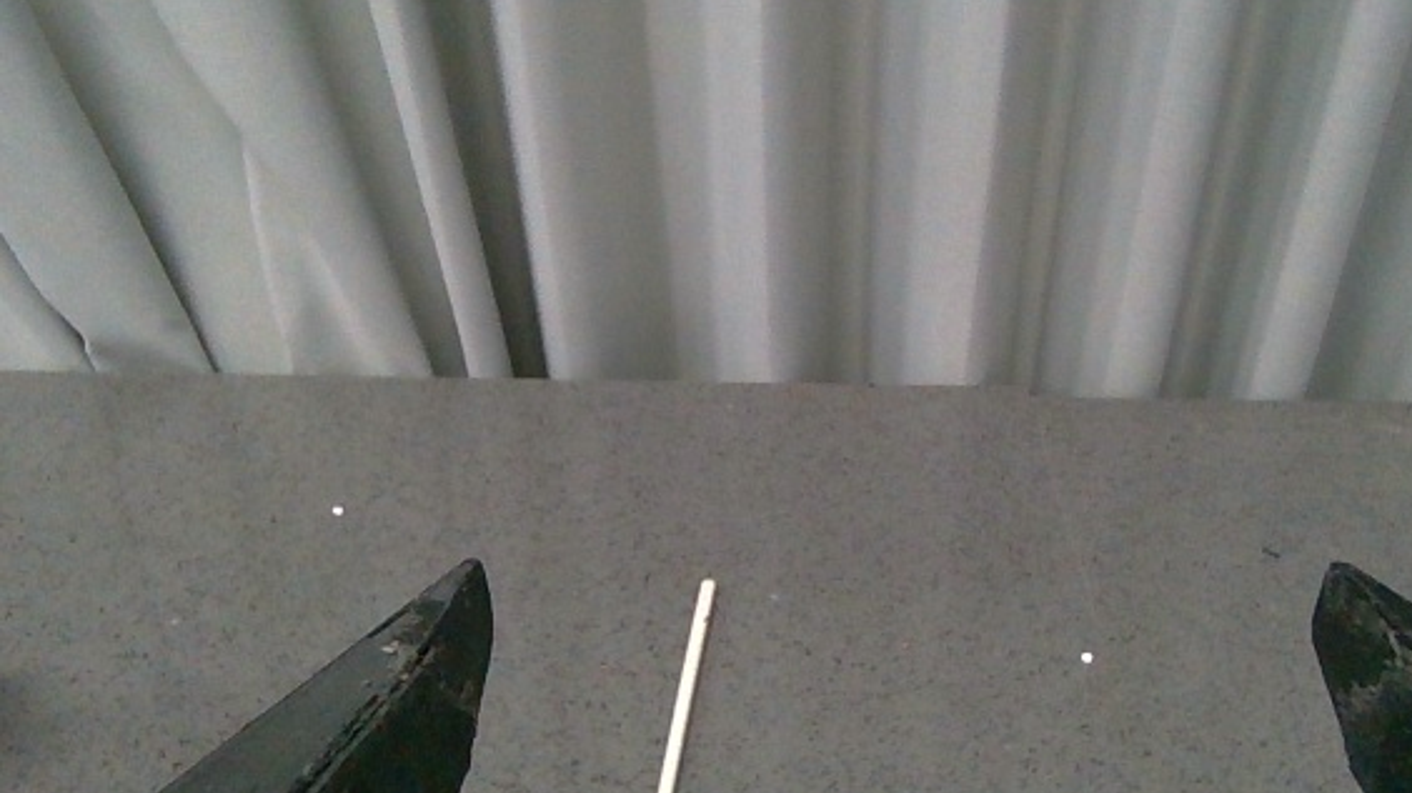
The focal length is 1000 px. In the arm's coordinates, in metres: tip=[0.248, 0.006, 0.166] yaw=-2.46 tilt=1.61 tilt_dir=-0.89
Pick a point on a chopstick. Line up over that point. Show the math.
Chopstick: at (672, 764)
Spot straight below the gripper: below the picture
Error right in the picture ≈ -0.070 m
Error up in the picture ≈ 0.209 m
Picture right, in the arm's axes = (cos(yaw), sin(yaw)) = (cos(-2.46), sin(-2.46)) = (-0.777, -0.630)
Picture up, in the arm's axes = (-sin(yaw), cos(yaw)) = (0.630, -0.777)
Move = error right · picture right + error up · picture up = -0.070 · (-0.777, -0.630) + 0.209 · (0.630, -0.777) = (0.186, -0.118) m
Goal = tip + move = (0.248, 0.006) + (0.186, -0.118) = (0.434, -0.112) m
Distance to move = √(0.186² + (-0.118)²) = 0.220 m
Lined up before moving (within 0.02 m)? 0.220 ≥ 0.02, so no
